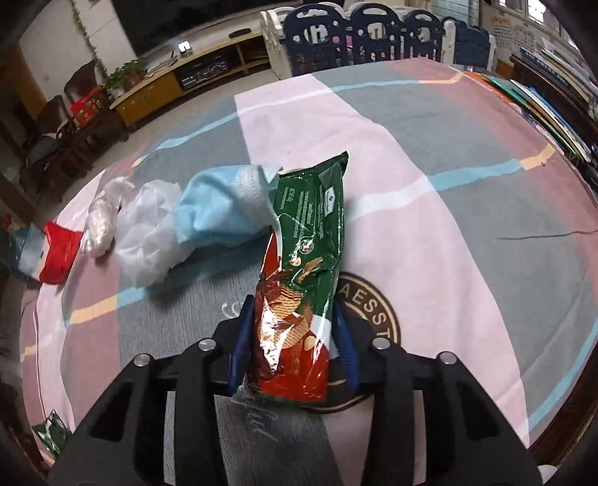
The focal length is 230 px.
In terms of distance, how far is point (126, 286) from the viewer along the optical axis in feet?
0.539

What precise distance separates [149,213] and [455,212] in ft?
0.704

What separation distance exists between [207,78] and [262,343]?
7.186 feet

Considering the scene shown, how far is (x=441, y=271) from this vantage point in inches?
4.91

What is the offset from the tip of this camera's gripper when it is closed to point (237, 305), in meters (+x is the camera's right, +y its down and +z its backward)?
(-0.039, 0.004, -0.012)

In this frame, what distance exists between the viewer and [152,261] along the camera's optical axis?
0.126 meters

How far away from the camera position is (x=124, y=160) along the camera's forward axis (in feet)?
0.964

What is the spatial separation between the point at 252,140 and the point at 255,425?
250mm

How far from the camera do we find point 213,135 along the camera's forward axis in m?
0.250

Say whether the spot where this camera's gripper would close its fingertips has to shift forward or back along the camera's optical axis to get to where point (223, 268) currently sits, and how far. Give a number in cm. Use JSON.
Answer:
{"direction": "forward", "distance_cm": 2.7}

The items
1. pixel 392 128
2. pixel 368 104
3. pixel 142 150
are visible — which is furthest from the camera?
pixel 142 150

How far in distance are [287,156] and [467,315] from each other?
0.193m

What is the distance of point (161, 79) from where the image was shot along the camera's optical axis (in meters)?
1.317

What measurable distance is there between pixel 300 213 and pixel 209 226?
53 mm

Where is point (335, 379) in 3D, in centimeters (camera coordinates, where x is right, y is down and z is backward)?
(2.1, 7.3, -10.6)

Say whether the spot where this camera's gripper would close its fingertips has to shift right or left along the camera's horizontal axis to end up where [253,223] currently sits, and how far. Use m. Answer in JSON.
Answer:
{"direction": "left", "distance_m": 0.025}

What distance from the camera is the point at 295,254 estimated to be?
114mm

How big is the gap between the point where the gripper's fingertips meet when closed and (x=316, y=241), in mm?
41

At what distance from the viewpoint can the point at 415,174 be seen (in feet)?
0.543

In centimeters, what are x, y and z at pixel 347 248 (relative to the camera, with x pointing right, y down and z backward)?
(3.3, 0.4, -14.5)

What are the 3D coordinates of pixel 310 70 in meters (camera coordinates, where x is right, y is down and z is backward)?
(0.081, -0.991, -1.054)

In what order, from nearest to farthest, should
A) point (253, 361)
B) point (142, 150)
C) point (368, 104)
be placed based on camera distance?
point (253, 361) < point (368, 104) < point (142, 150)

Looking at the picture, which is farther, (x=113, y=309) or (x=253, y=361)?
(x=113, y=309)

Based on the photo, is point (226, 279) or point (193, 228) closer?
point (193, 228)

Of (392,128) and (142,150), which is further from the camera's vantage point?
(142,150)

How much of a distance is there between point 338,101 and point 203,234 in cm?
23.0

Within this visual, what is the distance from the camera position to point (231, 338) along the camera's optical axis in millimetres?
82
